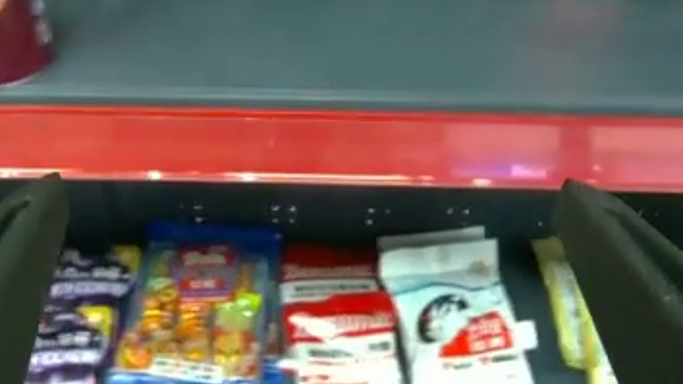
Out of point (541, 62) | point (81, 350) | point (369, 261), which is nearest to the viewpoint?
point (541, 62)

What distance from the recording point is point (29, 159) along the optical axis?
1.096 feet

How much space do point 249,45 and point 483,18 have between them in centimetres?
15.8

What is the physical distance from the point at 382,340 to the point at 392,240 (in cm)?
15.3

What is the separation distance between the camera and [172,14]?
1.372ft

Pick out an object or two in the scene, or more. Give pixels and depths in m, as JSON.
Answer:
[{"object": "snack bags", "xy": [348, 348], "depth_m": 0.670}]

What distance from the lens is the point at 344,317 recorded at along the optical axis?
693 millimetres

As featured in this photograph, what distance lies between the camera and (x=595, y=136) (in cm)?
35.9

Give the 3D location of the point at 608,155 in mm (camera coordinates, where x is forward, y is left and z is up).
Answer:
(362, -143, 19)

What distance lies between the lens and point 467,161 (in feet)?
1.169

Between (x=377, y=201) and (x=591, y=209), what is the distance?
673 millimetres

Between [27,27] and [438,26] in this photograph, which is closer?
[27,27]

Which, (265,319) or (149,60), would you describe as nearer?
(149,60)

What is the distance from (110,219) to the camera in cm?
77.3

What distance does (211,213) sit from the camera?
78.2 cm

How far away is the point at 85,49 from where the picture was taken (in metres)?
0.374

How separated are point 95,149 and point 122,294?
42.0cm

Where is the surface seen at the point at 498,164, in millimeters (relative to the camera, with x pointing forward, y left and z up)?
(358, -85, 14)
